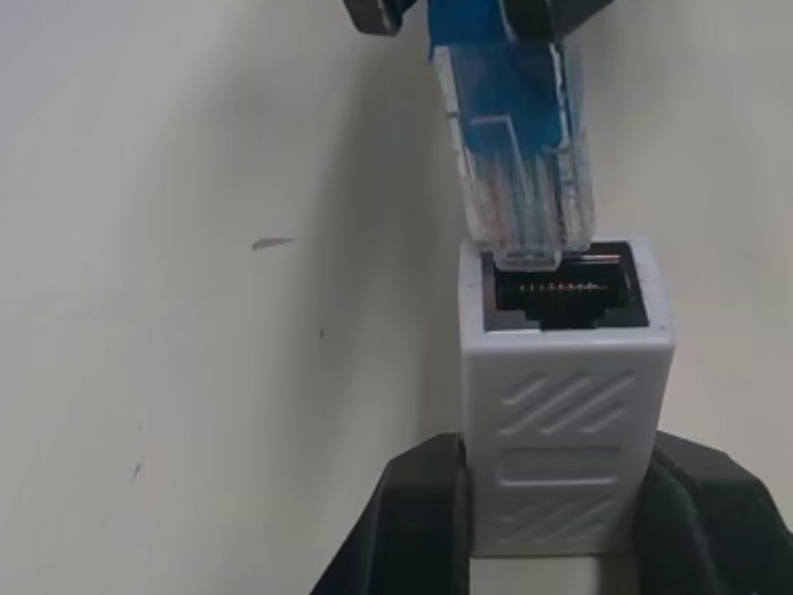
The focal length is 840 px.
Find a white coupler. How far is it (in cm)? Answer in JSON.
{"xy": [562, 404], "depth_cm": 8.2}
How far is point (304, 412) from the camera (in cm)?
11.3
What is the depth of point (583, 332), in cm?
7.9
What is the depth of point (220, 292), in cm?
12.9
